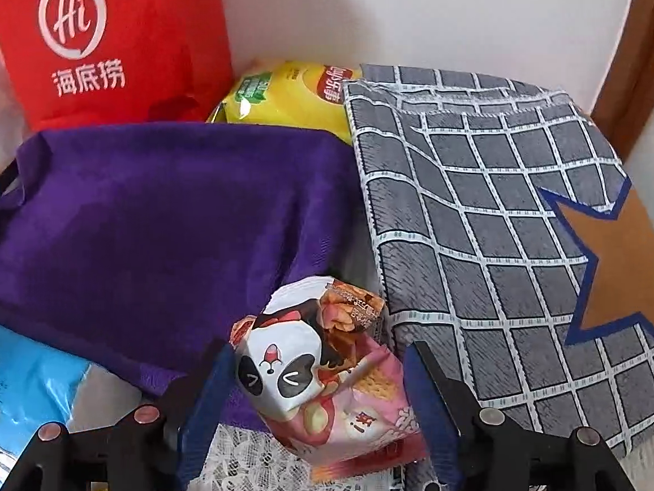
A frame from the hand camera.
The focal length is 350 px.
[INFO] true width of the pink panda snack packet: 4.8 cm
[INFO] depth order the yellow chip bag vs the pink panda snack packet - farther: the yellow chip bag
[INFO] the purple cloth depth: 22.8 cm
